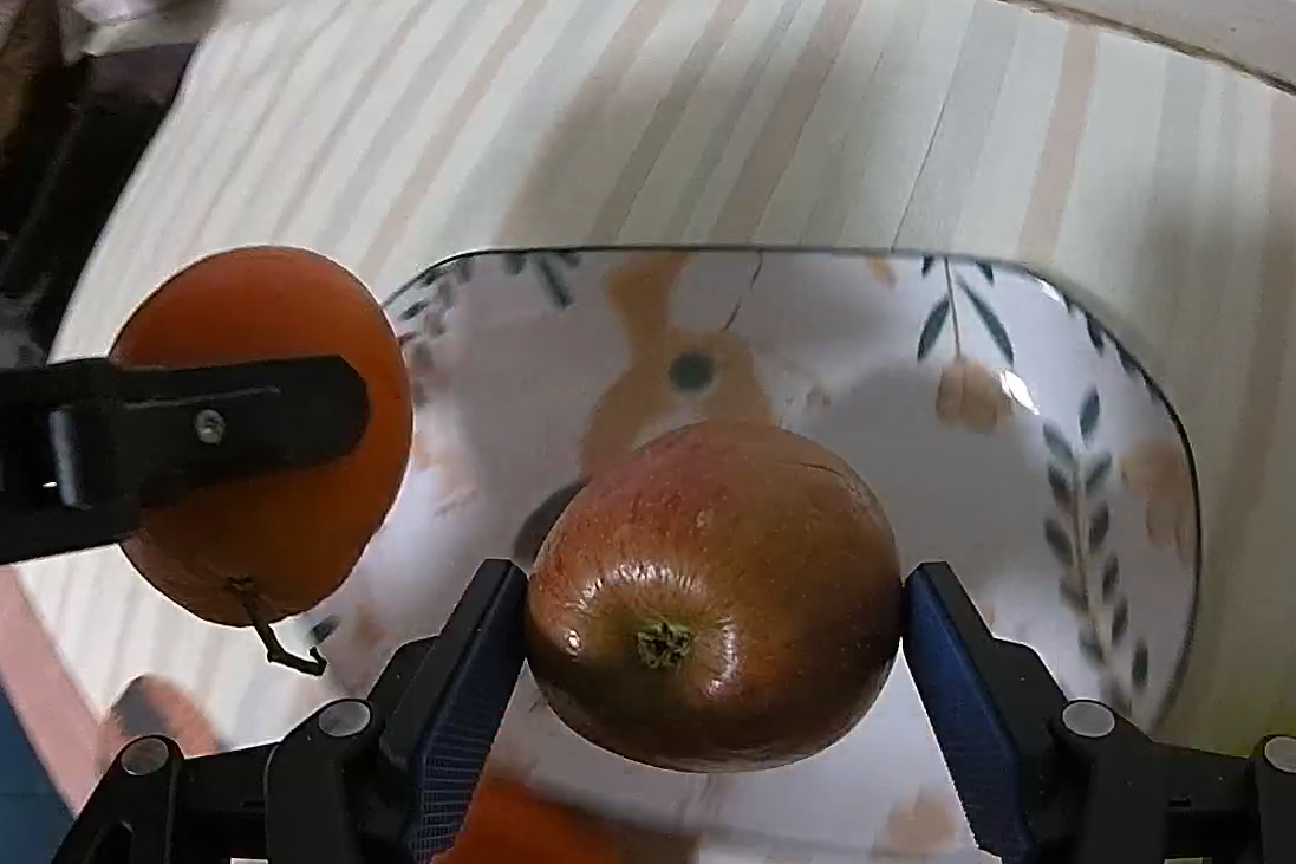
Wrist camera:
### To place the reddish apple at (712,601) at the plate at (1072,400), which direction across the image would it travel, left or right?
Right.

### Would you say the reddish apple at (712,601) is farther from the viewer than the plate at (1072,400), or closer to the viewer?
Closer.

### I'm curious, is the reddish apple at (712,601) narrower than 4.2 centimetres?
No.

